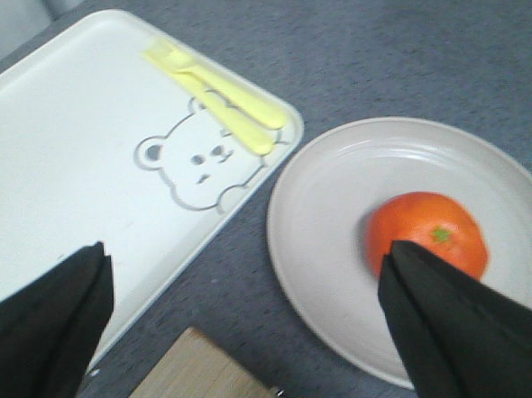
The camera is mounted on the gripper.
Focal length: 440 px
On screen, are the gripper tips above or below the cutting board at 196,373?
The gripper tips appear above the cutting board at 196,373 in the 2D image.
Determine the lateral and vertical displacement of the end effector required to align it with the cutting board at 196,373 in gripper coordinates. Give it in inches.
Move the gripper 1.0 in left and 5.3 in down.
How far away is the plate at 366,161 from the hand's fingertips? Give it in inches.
Looks like 10.0 in.
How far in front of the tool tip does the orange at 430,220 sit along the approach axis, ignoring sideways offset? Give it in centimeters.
About 14.8 cm, forward only.
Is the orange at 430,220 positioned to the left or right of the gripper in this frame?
Looks like right.
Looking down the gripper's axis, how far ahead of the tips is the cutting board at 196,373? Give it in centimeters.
Roughly 11.0 cm.
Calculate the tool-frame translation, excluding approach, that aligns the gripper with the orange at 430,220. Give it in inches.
Aligning the claw with the orange at 430,220 in the gripper's own frame takes 4.6 in right and 2.1 in down.
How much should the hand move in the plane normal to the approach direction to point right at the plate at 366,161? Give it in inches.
In the end effector's frame, pointing the fingers straight at the plate at 366,161 calls for a shift of 3.9 in right and 1.7 in down.
